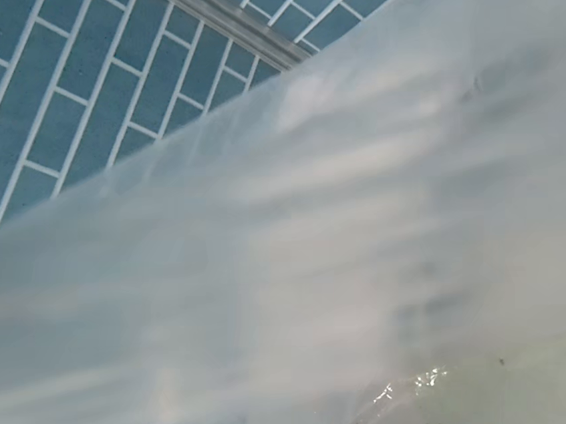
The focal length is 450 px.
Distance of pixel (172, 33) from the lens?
Depth: 678 millimetres.
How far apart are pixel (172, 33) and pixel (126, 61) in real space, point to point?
Somewhere around 70 millimetres.
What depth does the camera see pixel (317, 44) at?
It's 652 millimetres away.
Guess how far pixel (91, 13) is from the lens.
Its depth is about 649 millimetres.
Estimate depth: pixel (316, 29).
The depth is 622 millimetres.
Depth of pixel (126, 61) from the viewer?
Roughly 659 millimetres.
